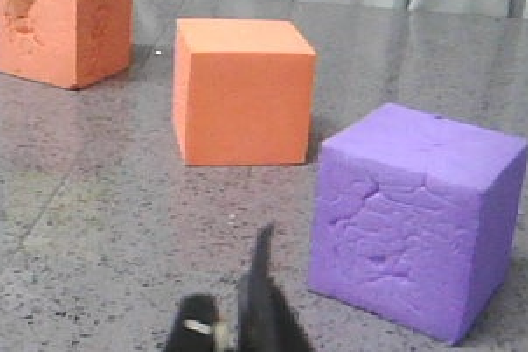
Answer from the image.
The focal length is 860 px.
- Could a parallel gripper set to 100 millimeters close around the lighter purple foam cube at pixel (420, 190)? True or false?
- True
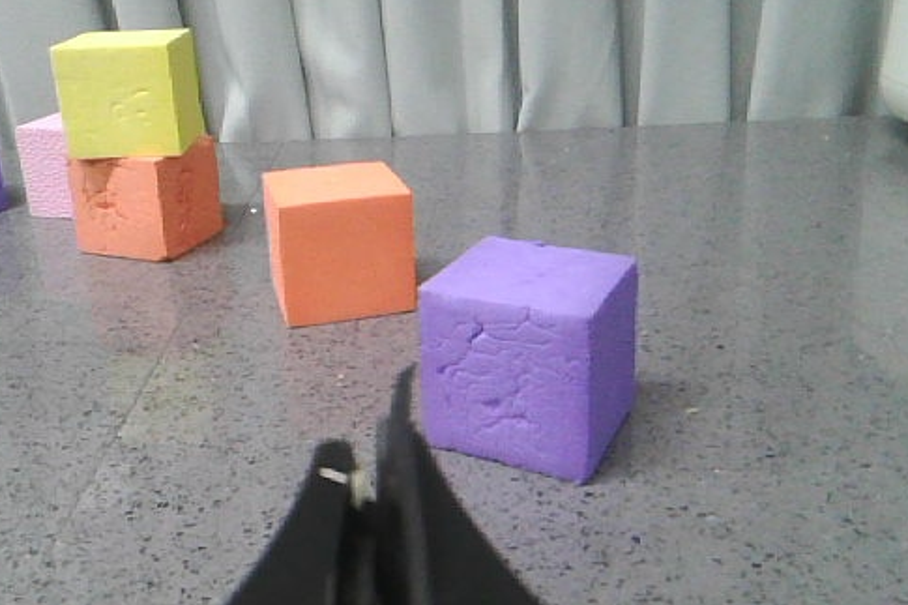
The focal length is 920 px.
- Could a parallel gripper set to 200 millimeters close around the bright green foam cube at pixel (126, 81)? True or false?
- True
